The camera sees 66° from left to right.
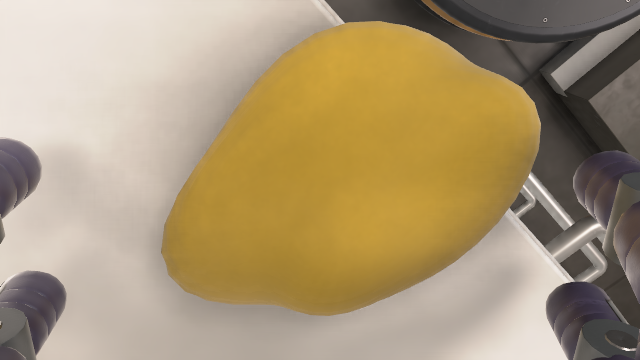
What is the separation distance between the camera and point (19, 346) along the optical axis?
0.129 metres

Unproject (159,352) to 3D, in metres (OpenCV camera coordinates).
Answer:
(-0.072, 0.078, 0.222)

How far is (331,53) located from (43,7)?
0.104 m

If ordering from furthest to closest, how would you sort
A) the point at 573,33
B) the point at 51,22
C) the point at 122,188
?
the point at 573,33 > the point at 122,188 > the point at 51,22

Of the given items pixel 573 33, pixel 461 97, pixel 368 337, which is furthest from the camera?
pixel 573 33

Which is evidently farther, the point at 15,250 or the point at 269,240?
the point at 15,250

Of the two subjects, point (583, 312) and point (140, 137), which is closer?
point (583, 312)

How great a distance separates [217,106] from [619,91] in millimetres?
1001

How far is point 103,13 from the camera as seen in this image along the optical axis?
0.560 ft

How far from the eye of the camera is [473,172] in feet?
0.477

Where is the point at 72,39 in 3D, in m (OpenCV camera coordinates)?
(-0.087, -0.050, 0.174)

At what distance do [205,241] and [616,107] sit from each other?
3.384 ft

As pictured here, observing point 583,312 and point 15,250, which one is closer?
point 583,312

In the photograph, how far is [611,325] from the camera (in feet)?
0.448

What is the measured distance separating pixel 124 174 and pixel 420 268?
118 millimetres

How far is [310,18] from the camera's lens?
0.172 metres

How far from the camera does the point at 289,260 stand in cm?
15.4

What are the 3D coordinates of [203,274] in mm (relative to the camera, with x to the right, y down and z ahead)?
(-39, 31, 163)

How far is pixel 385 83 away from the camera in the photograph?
5.76 inches

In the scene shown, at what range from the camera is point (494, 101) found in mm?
144

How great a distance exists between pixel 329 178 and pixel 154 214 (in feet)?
0.287

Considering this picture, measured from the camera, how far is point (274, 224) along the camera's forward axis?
15.2 cm
